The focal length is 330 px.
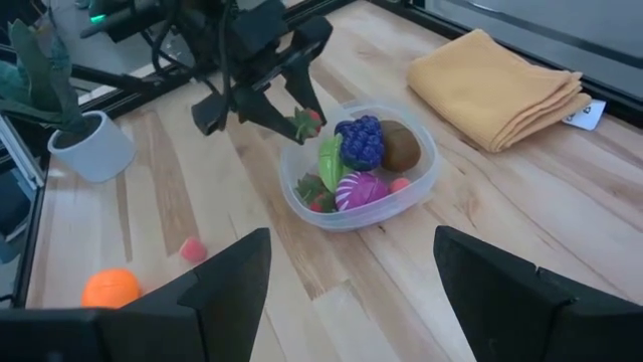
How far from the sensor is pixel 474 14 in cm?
221.8

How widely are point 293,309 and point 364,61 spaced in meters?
0.431

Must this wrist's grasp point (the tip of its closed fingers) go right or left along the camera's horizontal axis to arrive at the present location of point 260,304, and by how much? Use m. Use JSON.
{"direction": "left", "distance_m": 0.028}

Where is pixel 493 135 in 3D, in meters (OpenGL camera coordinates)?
(0.194, 0.055, -0.369)

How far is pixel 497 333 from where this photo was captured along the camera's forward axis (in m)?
0.074

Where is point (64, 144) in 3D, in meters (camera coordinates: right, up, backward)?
(-0.403, 0.061, -0.503)

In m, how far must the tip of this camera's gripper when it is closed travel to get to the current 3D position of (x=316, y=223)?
0.227

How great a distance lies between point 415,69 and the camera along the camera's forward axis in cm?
46.9

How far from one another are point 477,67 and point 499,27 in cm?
203.1

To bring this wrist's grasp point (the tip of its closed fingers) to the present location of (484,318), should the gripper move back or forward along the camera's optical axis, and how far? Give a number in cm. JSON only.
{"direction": "back", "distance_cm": 3.0}

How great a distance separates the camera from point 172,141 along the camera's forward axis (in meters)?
0.558

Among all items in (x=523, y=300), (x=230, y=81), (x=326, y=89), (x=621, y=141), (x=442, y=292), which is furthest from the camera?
(x=326, y=89)

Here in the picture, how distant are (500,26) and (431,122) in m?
2.104

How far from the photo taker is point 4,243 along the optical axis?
40.34 inches

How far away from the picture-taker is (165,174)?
505 mm

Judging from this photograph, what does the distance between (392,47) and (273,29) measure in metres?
0.341

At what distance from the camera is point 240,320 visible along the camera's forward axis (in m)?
0.077

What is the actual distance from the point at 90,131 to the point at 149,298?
57.3 cm

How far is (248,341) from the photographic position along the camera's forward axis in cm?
8.4

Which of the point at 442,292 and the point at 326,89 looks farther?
the point at 326,89

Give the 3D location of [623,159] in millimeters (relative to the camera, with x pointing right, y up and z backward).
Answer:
(315, 25, -340)

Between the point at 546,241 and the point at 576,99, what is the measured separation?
0.588 feet

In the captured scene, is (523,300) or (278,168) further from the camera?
(278,168)

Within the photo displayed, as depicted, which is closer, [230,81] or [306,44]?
[230,81]

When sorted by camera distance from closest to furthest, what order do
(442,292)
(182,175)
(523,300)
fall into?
(523,300), (442,292), (182,175)

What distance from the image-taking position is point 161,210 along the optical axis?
457 mm

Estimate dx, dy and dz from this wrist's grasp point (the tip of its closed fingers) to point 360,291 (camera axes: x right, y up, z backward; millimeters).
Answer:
(25, -86, -210)
